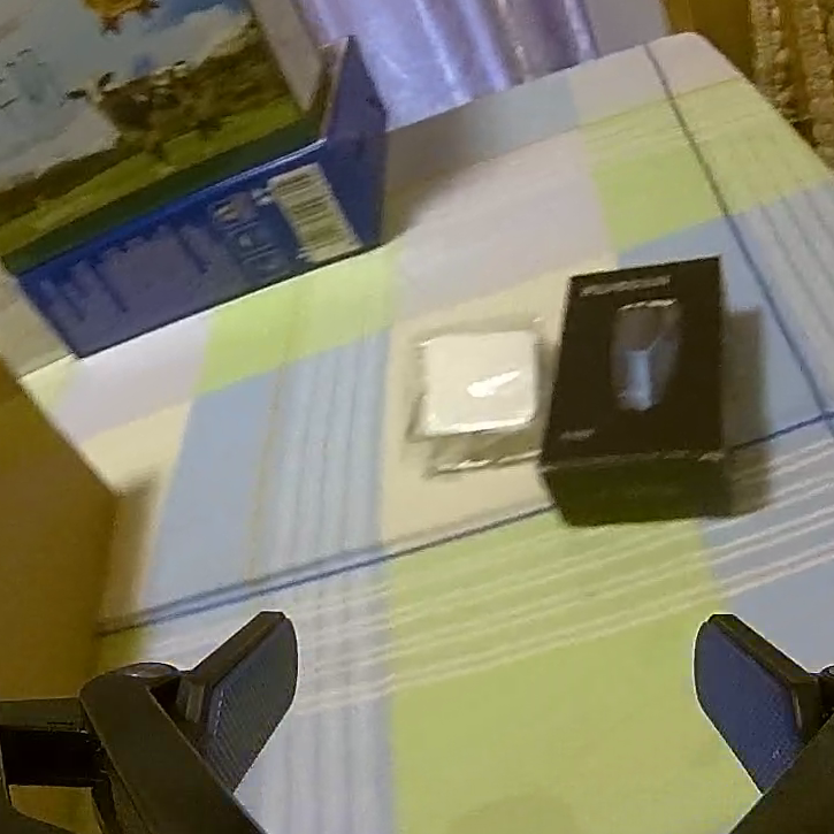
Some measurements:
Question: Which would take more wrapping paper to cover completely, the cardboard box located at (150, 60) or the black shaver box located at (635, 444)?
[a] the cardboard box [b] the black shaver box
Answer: a

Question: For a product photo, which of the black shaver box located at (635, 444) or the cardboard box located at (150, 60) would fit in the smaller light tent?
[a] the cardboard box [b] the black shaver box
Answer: b

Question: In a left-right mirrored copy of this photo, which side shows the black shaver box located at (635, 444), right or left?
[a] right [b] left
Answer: b

